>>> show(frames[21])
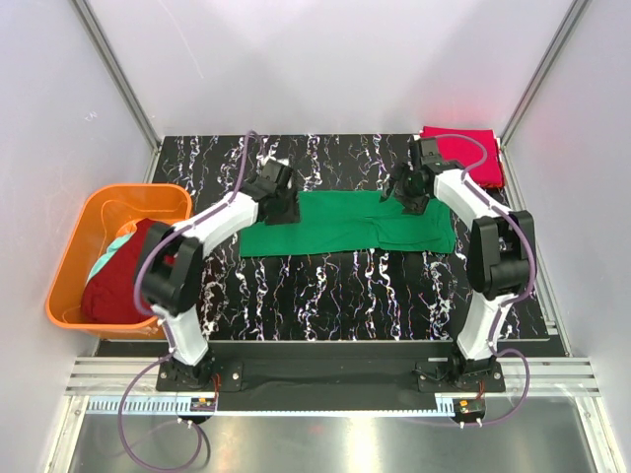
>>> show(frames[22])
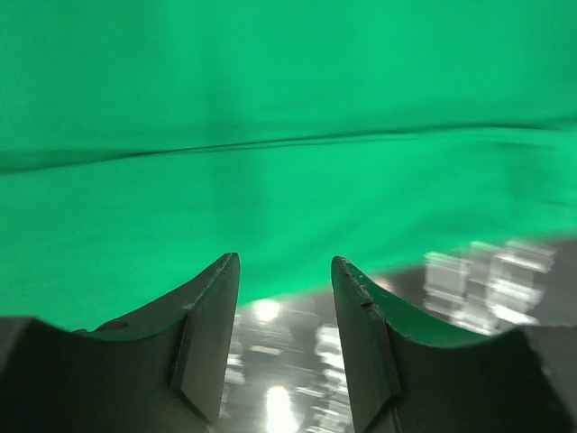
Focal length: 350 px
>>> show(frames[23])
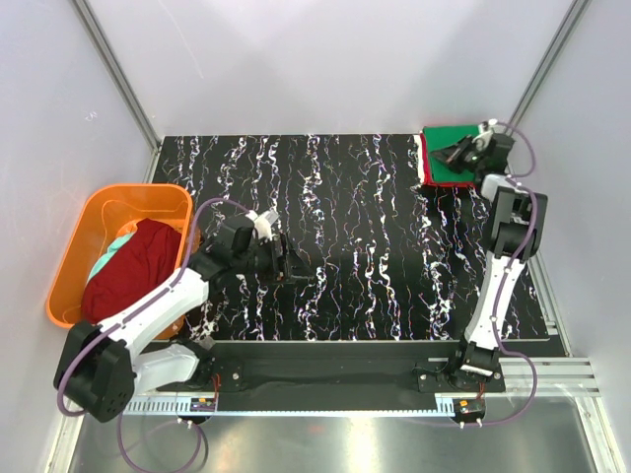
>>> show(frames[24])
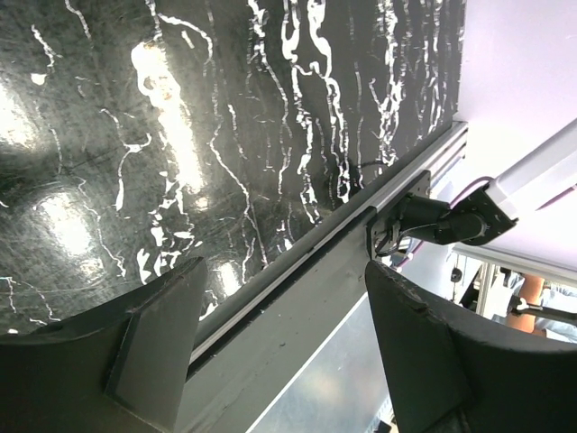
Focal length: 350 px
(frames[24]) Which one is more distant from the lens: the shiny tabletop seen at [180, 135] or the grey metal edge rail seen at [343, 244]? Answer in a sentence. Of the two, the shiny tabletop seen at [180, 135] and the grey metal edge rail seen at [343, 244], the farther is the grey metal edge rail.
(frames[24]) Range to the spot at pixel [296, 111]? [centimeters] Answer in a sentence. In camera coordinates, the spot at pixel [296, 111] has a depth of 32 centimetres.
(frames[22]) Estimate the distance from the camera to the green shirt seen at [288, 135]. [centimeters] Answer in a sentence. The distance from the camera to the green shirt seen at [288, 135] comes out to 22 centimetres.
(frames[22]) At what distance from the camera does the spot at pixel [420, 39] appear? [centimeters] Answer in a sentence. From where the picture was taken, the spot at pixel [420, 39] is about 22 centimetres away.
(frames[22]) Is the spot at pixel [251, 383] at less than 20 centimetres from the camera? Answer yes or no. No.
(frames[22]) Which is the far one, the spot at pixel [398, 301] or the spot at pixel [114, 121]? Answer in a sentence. Of the spot at pixel [398, 301] and the spot at pixel [114, 121], the more remote from the camera is the spot at pixel [114, 121].
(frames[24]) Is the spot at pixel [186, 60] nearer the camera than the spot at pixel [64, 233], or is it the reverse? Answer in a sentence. Between the spot at pixel [186, 60] and the spot at pixel [64, 233], the one that comes first in depth is the spot at pixel [64, 233].
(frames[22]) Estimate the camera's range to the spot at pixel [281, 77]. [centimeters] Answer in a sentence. The spot at pixel [281, 77] is at a depth of 21 centimetres.
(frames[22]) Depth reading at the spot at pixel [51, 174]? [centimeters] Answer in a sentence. Looking through the camera, the spot at pixel [51, 174] is about 20 centimetres away.
